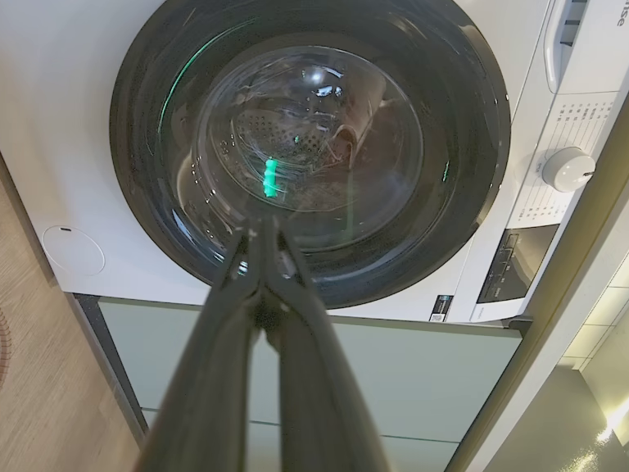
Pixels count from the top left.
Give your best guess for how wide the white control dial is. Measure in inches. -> approximately 2.1 in
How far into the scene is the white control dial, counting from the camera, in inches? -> approximately 18.5 in
